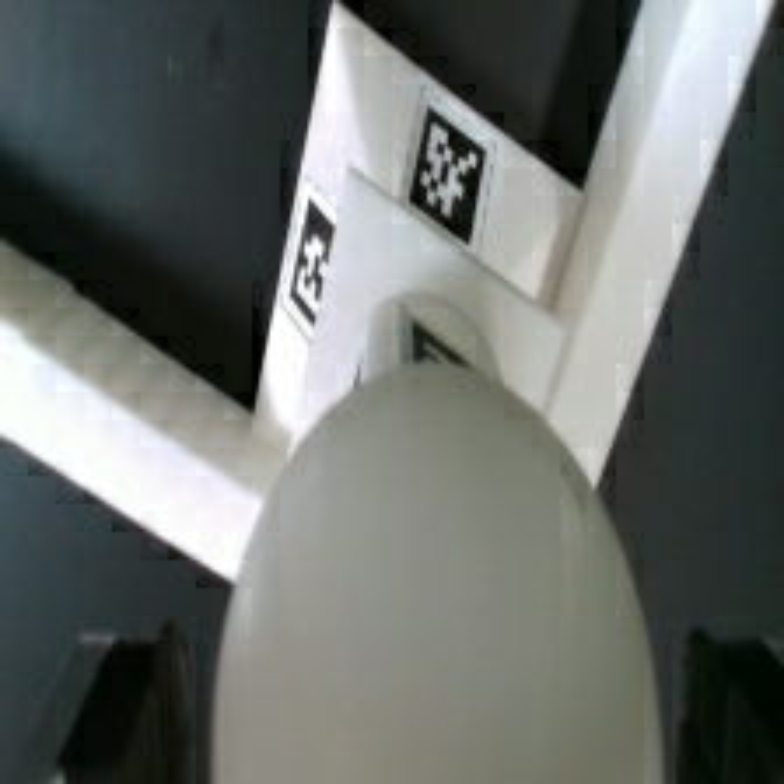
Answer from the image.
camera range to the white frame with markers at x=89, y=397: 16.9 centimeters
